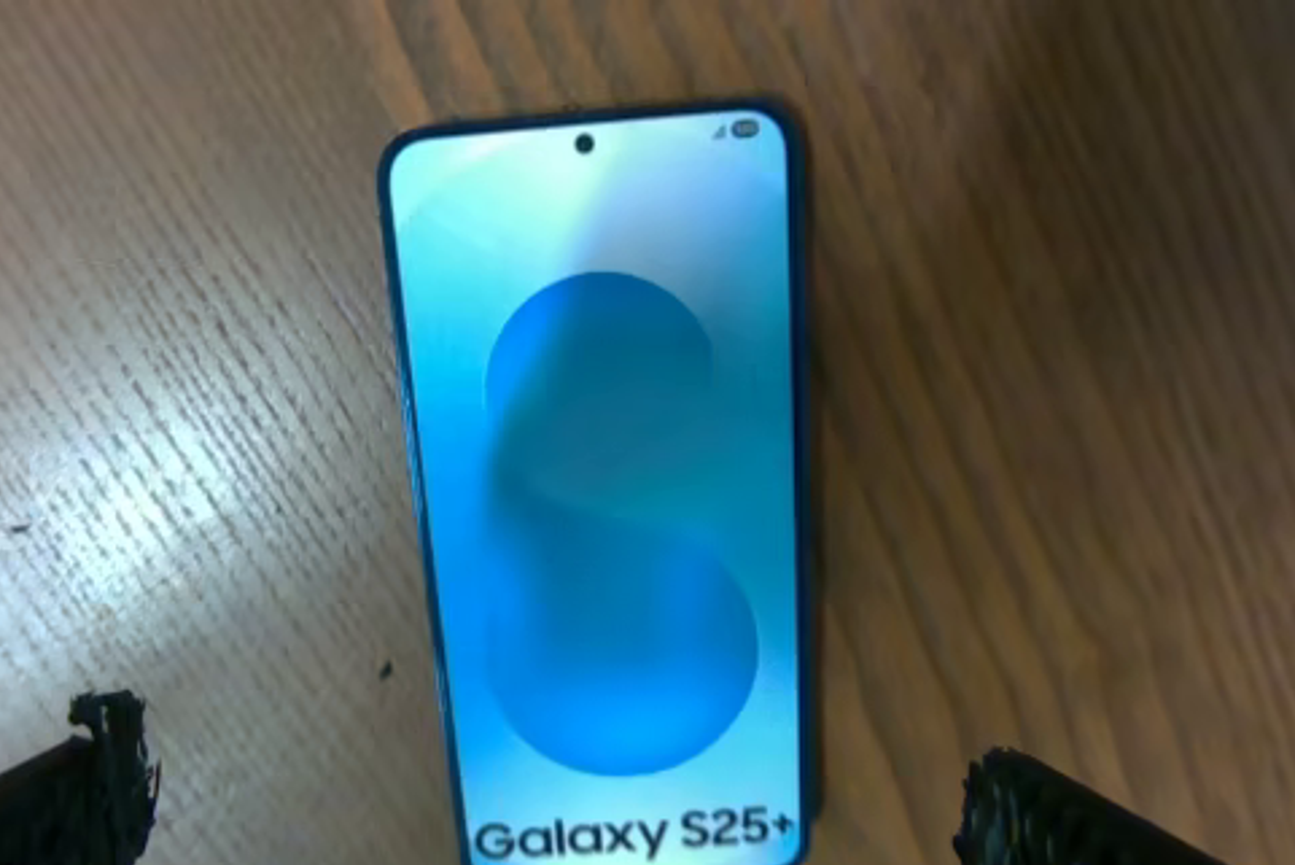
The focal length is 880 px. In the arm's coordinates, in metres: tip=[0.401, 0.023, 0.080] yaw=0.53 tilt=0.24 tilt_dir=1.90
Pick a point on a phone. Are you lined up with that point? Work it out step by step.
Phone: at (590, 230)
Spot straight below the gripper: (529, 562)
Offset right in the picture ≈ 0.011 m
Offset up in the picture ≈ 0.064 m
Picture right, in the arm's axes = (cos(yaw), sin(yaw)) = (cos(0.53), sin(0.53)) = (0.863, 0.506)
Picture up, in the arm's axes = (-sin(yaw), cos(yaw)) = (-0.506, 0.863)
Move = offset right × picture right + offset up × picture up = 0.011 × (0.863, 0.506) + 0.064 × (-0.506, 0.863) = (-0.023, 0.061) m
Goal = tip + move = (0.401, 0.023) + (-0.023, 0.061) = (0.378, 0.084) m
Distance to move = √((-0.023)² + 0.061²) = 0.065 m
Lined up (within 0.02 m)? 0.065 ≥ 0.02, so no
